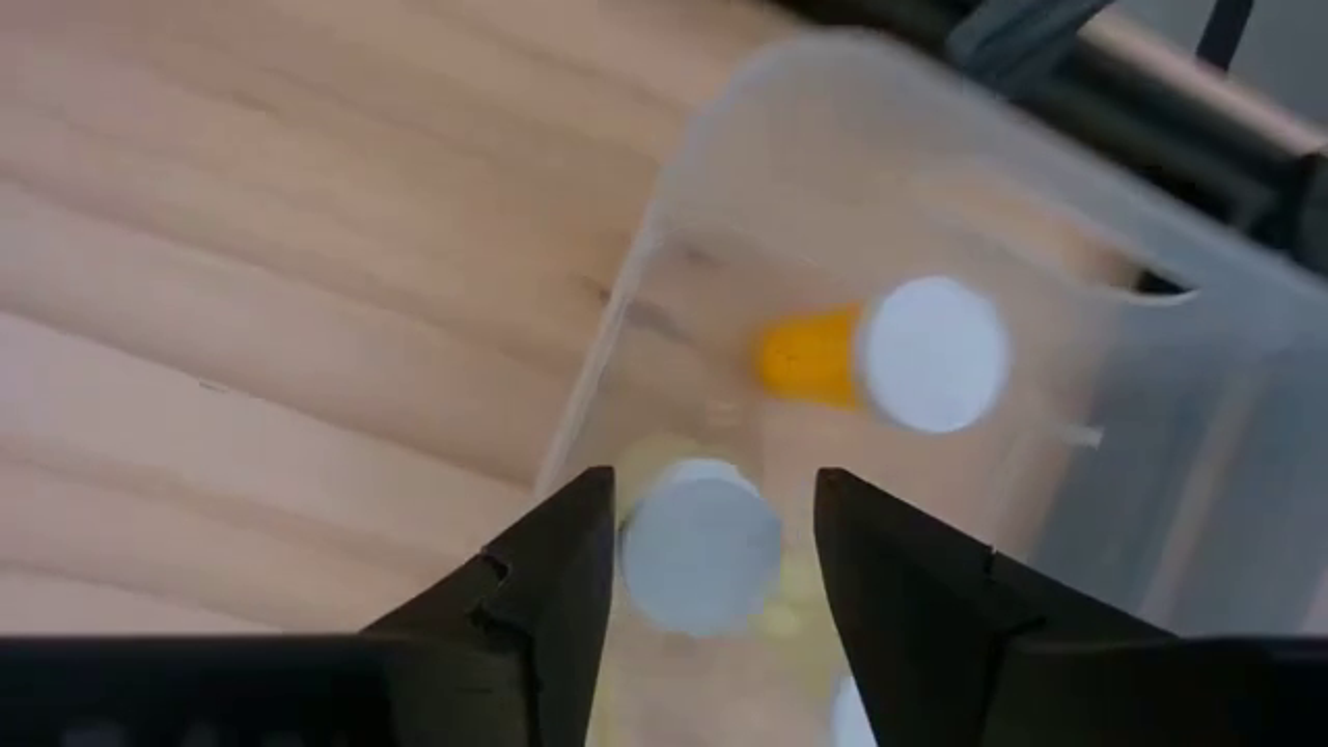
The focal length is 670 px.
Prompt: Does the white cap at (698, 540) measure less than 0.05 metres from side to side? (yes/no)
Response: Yes.

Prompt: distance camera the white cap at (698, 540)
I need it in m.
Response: 0.110 metres.

